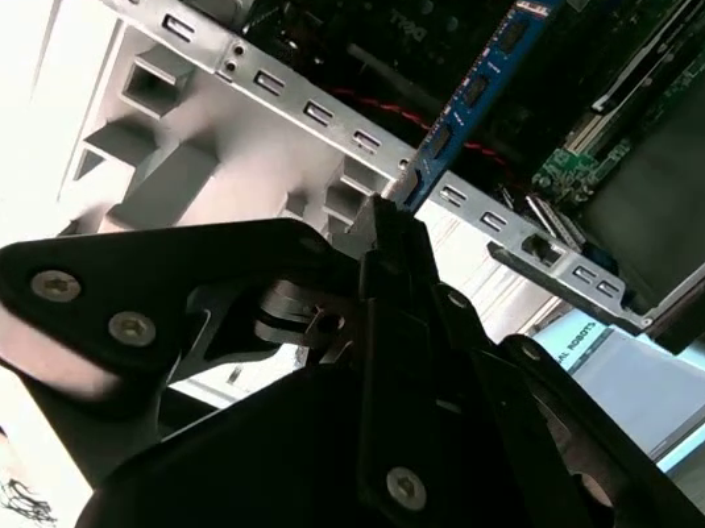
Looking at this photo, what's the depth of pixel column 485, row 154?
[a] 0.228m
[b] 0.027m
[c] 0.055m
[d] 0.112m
a
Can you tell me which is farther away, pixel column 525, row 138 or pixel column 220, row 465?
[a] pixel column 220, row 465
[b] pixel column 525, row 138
b
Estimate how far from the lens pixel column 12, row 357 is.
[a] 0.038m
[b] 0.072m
b
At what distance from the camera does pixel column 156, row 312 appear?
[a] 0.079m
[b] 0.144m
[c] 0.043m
a
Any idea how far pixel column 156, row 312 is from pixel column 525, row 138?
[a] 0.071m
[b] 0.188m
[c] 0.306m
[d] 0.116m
c
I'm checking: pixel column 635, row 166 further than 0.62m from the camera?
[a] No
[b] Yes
a
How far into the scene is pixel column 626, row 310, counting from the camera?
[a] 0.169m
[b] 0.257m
b
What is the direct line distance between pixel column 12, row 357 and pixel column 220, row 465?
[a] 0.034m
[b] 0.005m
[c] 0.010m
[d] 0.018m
a
